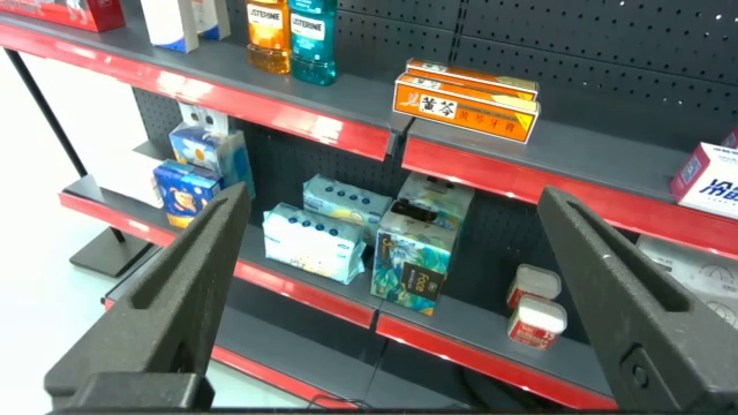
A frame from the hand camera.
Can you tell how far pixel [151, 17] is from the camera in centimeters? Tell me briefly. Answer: Its depth is about 60.3 cm.
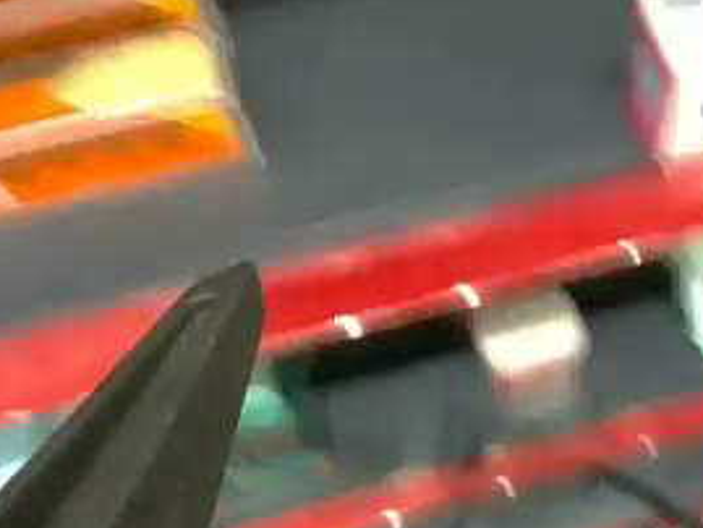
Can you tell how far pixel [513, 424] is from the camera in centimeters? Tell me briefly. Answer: Its depth is about 71.6 cm.
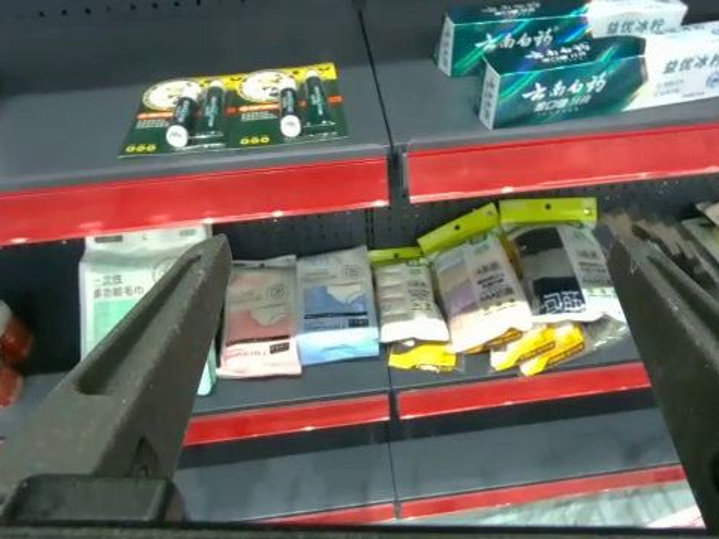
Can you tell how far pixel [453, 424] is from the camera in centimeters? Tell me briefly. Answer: Its depth is about 100.1 cm.
